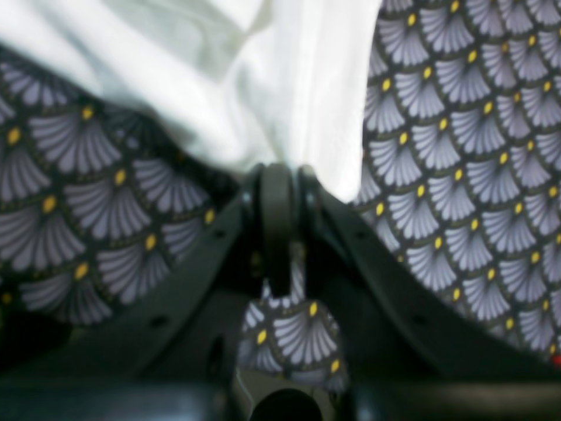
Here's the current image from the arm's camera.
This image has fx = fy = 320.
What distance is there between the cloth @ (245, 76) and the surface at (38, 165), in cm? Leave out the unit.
8.6
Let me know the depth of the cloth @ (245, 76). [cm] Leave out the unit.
12.5
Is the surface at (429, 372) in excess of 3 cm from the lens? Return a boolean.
true
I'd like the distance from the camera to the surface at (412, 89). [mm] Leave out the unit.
168
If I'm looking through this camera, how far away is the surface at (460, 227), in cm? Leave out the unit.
17.1
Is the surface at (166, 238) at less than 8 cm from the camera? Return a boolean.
false
